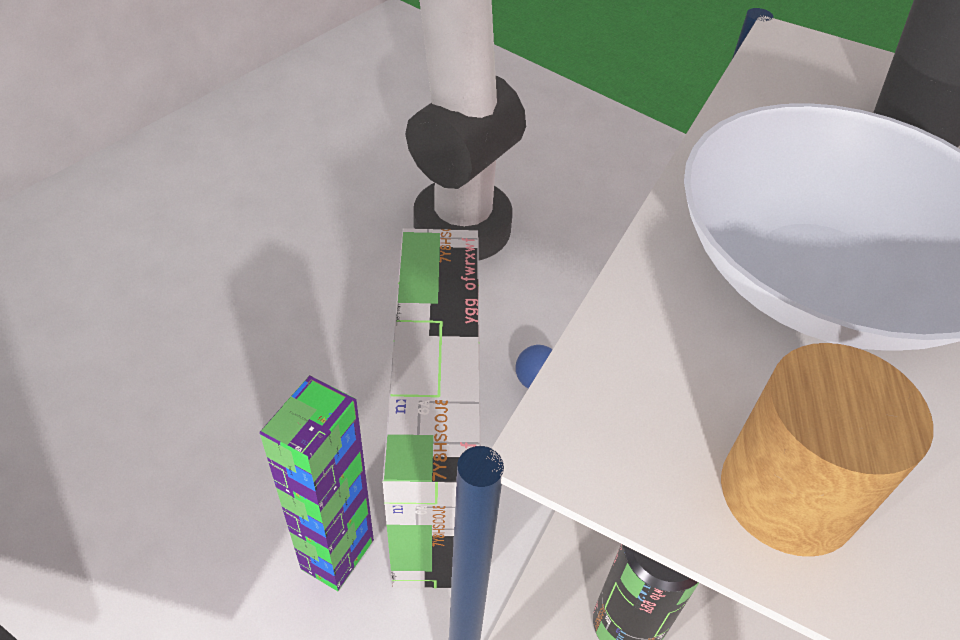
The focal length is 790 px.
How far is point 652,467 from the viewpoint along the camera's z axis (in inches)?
12.73

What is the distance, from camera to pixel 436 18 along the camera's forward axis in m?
0.67

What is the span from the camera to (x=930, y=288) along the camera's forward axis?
0.39 meters

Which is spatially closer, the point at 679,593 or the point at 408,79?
the point at 679,593

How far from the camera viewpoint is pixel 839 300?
38.4 centimetres

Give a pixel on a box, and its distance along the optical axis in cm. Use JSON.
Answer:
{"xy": [431, 401], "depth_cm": 52.4}

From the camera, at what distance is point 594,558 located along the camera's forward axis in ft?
2.06

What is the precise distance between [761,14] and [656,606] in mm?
417

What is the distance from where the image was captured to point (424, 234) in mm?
628

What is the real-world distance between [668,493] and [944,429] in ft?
0.43

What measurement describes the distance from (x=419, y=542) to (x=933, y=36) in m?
0.44

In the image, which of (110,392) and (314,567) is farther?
(110,392)

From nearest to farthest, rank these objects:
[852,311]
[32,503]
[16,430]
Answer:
1. [852,311]
2. [32,503]
3. [16,430]

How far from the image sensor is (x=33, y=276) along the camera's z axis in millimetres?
803

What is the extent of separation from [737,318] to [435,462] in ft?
0.69

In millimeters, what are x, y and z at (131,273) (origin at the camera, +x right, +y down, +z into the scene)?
(-356, -48, 811)

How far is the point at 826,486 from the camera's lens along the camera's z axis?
26.5cm

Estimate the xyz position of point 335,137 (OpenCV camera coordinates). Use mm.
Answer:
(-177, -224, 974)
